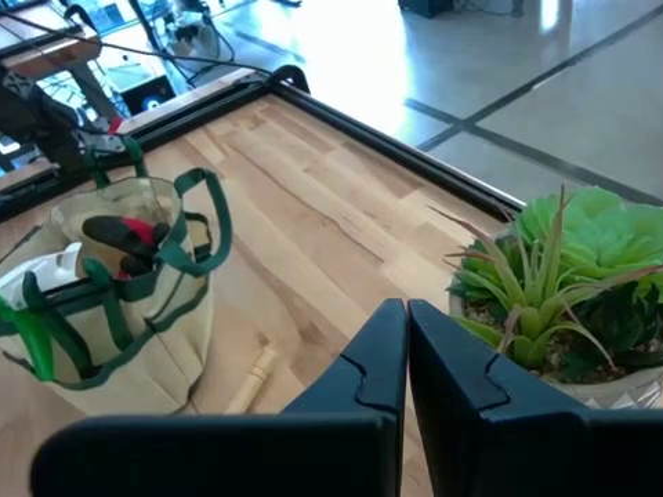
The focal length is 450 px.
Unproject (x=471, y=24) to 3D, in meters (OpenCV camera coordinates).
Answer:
(0.970, -1.551, 3.011)

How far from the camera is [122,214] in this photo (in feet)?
1.484

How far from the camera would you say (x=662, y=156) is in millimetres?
1659

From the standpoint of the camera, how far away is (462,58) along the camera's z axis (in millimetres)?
2666

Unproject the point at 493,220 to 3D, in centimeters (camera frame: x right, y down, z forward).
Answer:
(18.1, -3.2, 48.8)

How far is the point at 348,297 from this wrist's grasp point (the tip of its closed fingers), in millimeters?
354

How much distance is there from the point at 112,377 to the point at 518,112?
219.5 centimetres

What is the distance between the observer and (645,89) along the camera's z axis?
200.3 centimetres

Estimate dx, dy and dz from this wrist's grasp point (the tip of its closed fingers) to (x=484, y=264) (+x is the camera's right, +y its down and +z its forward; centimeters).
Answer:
(7.1, -0.8, 15.3)

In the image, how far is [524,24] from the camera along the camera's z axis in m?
2.819

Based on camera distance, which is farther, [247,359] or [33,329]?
[247,359]

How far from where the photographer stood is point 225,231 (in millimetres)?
415

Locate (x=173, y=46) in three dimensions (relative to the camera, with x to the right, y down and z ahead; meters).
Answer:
(-1.081, -1.394, 3.174)

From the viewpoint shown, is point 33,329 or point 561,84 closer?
point 33,329

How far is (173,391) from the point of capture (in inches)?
15.37

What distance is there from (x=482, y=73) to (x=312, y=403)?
8.996 ft

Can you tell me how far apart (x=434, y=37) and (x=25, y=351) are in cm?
317.5

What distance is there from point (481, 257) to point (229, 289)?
0.329 metres

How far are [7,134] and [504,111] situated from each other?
2.034m

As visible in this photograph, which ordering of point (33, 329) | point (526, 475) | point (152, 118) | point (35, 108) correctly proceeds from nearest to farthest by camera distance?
1. point (526, 475)
2. point (33, 329)
3. point (35, 108)
4. point (152, 118)

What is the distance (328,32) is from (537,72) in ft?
5.922

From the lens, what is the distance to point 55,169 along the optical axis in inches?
30.56

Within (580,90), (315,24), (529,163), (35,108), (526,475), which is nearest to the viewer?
(526,475)

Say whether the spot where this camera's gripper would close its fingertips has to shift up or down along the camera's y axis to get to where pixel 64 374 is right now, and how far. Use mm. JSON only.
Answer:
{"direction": "down", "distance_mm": 75}

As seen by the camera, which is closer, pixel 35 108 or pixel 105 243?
pixel 105 243

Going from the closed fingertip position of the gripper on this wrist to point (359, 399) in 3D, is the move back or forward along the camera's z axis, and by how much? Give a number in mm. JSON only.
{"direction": "back", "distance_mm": 46}

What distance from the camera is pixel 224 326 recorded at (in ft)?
1.555
